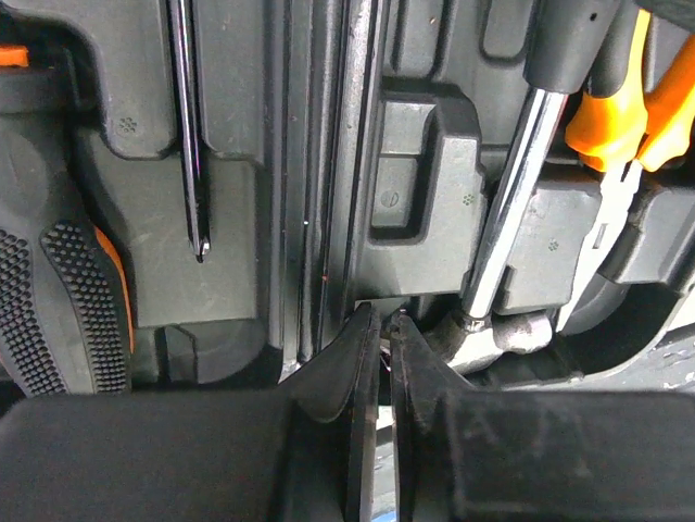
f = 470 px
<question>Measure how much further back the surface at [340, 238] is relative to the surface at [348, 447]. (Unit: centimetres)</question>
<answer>5.2 centimeters</answer>
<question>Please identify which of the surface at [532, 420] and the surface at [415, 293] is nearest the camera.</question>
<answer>the surface at [532, 420]</answer>
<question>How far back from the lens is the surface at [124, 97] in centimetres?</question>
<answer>10.5 centimeters</answer>
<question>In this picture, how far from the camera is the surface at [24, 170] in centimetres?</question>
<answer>10.4 centimeters</answer>
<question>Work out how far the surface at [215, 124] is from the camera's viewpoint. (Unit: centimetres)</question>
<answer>11.1 centimeters</answer>
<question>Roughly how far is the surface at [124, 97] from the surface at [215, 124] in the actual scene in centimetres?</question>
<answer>1.9 centimeters</answer>
